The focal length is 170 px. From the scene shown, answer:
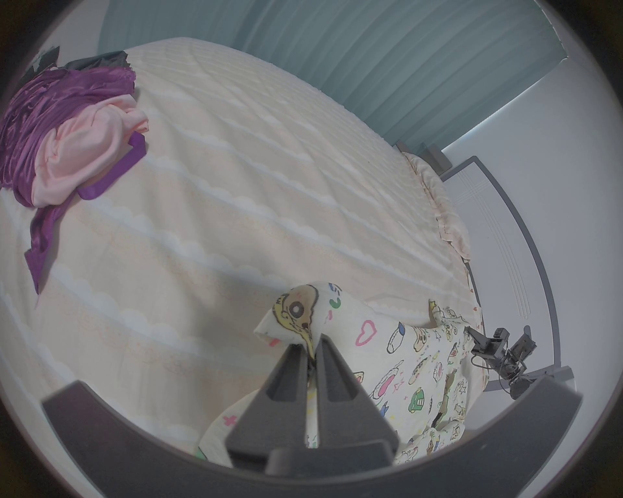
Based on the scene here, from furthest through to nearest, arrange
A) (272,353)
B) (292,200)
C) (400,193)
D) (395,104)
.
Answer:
(395,104), (400,193), (292,200), (272,353)

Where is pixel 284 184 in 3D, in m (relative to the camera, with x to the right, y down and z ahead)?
(-0.037, -0.092, 0.229)

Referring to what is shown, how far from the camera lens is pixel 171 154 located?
150 mm

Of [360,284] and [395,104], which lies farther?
[395,104]

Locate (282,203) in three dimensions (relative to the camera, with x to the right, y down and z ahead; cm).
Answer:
(-3.6, -6.0, 21.2)

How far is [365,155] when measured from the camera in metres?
0.498

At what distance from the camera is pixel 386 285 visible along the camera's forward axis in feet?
0.863

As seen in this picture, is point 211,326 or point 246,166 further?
point 246,166

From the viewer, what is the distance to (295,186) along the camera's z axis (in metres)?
0.239

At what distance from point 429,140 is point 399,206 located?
136.1cm

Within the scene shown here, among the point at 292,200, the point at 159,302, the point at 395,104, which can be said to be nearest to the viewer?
the point at 159,302

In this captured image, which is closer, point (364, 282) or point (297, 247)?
point (297, 247)

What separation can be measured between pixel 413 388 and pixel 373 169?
0.538m

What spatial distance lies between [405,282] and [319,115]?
54.4 cm

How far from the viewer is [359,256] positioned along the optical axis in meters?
0.253

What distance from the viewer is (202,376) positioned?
0.096 meters

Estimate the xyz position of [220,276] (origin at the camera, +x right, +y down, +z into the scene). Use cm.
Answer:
(-8.0, 2.4, 13.9)

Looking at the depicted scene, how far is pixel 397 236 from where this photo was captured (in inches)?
14.08

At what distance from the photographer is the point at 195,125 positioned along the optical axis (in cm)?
18.2

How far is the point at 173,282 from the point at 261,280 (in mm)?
79

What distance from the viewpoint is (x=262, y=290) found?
0.154 meters

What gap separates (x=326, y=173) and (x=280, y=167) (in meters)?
0.100

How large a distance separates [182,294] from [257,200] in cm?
13.0
